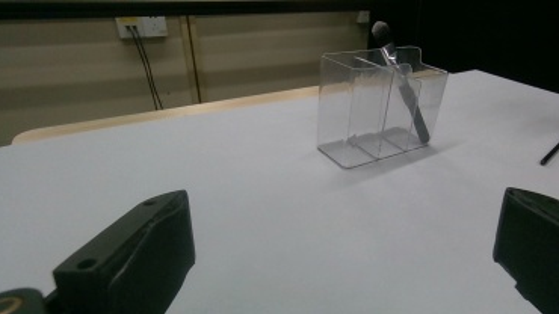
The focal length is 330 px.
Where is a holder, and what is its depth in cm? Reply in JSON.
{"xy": [381, 98], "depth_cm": 30.5}
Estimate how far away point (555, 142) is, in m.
0.409
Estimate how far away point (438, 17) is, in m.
1.193
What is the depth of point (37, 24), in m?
1.069
